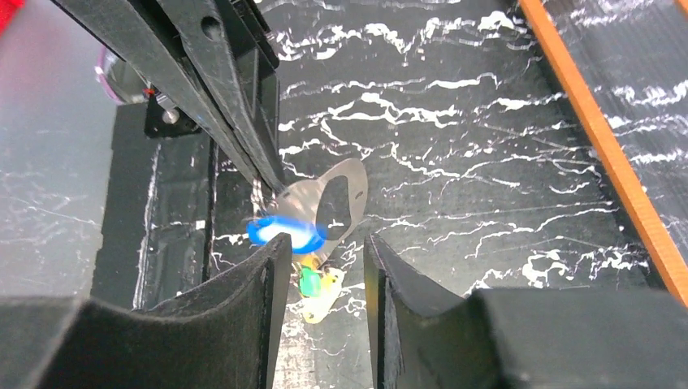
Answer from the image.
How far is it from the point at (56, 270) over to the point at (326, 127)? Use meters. 0.331 m.
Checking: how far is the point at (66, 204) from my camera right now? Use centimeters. 40.1 cm.
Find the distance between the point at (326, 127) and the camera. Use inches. 16.1 in.
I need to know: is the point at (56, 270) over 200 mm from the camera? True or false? True.
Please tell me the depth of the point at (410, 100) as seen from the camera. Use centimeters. 41.5 cm.
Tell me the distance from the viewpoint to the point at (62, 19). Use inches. 20.2 in.
